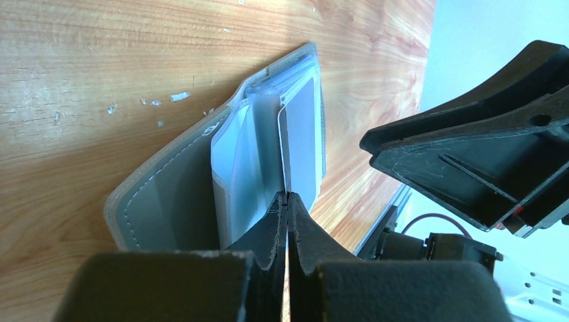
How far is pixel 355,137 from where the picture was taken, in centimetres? 29.5 centimetres.
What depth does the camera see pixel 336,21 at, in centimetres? 21.0 centimetres.
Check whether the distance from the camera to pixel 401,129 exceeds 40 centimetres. No.
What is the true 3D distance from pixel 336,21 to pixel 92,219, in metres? 0.195 metres.
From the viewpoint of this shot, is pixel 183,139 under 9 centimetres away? No.
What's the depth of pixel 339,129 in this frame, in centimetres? 25.4 centimetres.
